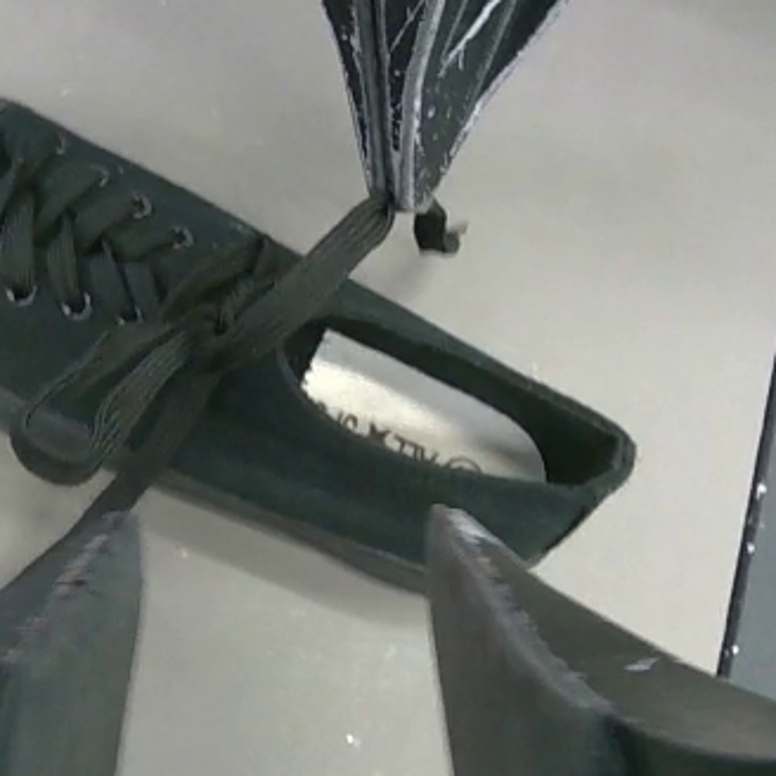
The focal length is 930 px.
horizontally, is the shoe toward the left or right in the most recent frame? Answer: left
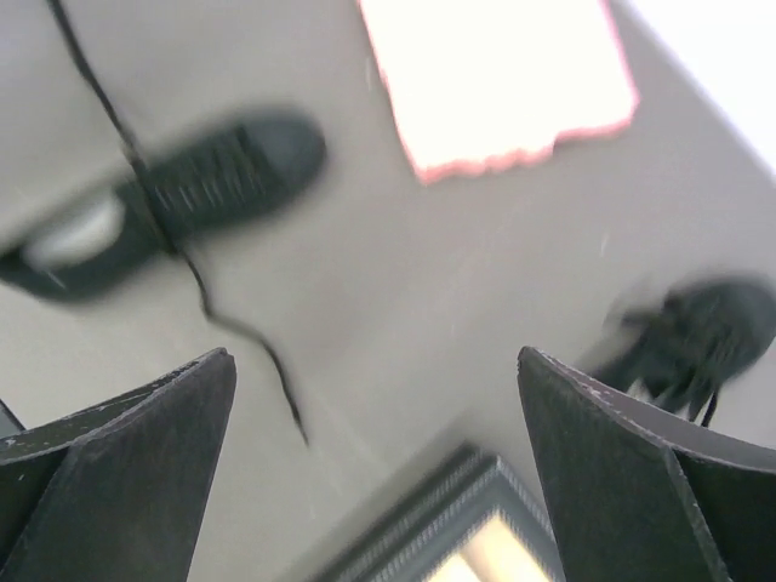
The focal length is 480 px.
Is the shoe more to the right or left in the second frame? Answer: right
